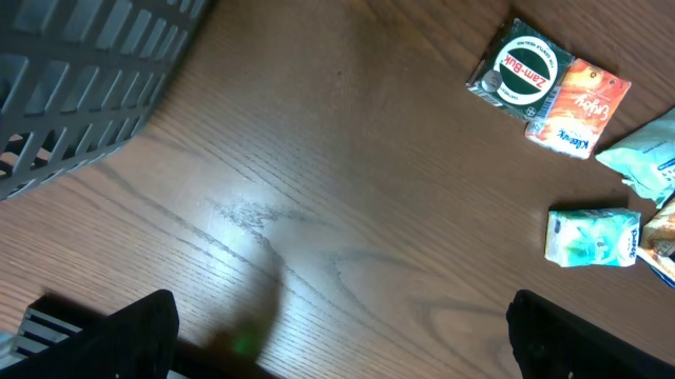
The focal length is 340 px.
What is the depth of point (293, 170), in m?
0.324
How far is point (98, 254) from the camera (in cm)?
33.6
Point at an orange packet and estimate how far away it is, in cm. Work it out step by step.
Position in the image: (567, 127)
Edges: (551, 93), (605, 125)
Size in the image = √((605 - 551)² + (125 - 93)²) = 63 px
Actual size ≈ 5.2 cm
Depth = focal length × actual size / size in the image = 340 × 5.2 / 63 = 28.1 cm
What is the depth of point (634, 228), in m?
0.313
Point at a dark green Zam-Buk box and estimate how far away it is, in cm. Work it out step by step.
Position in the image: (523, 64)
Edges: (487, 50), (555, 93)
Size in the image = √((555 - 487)² + (93 - 50)²) = 80 px
Actual size ≈ 7.0 cm
Depth = focal length × actual size / size in the image = 340 × 7.0 / 80 = 29.8 cm
